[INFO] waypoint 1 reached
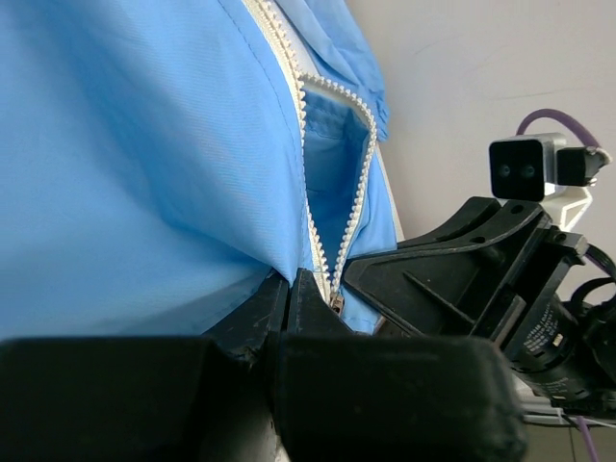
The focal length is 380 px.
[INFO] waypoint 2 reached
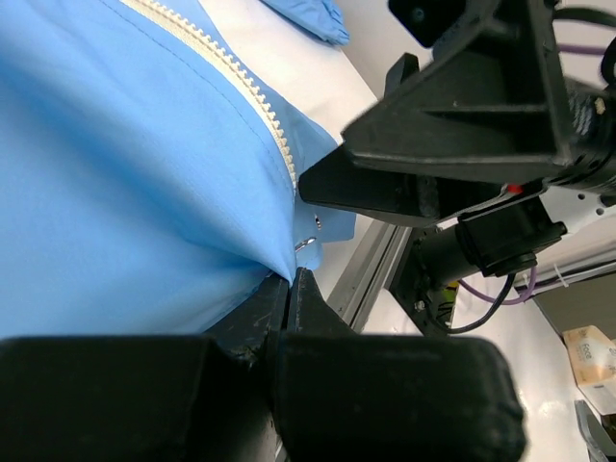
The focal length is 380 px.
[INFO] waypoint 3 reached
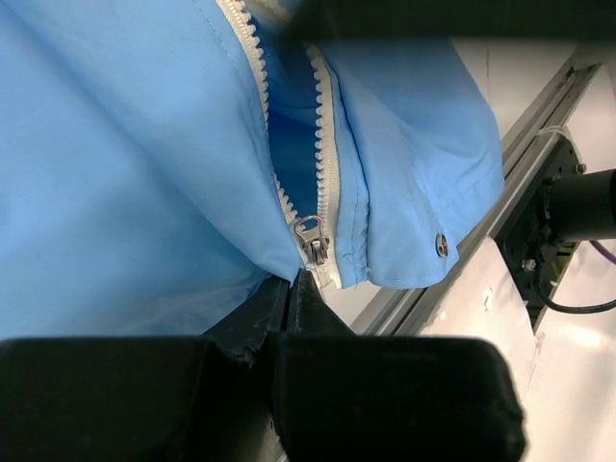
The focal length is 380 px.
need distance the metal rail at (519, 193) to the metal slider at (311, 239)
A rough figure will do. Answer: 29 cm
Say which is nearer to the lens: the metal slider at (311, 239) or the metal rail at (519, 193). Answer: the metal slider
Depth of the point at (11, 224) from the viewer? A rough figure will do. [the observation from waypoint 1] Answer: 12 cm
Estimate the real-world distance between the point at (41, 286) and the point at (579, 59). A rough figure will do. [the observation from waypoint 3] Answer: 64 cm
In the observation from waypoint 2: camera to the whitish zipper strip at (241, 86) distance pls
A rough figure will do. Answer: 13 cm
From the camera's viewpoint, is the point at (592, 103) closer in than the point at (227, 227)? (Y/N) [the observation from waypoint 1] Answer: N
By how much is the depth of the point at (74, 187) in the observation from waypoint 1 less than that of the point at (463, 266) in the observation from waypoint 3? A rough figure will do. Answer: 16 cm
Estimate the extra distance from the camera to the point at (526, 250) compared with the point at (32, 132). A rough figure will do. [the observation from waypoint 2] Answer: 25 cm
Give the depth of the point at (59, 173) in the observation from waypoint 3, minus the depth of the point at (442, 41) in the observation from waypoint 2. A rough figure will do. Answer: -9 cm
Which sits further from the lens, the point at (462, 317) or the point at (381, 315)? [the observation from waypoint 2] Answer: the point at (462, 317)
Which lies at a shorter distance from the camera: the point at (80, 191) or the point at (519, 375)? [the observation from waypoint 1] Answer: the point at (80, 191)
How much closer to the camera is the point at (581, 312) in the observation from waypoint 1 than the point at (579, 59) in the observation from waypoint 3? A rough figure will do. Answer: 25 cm
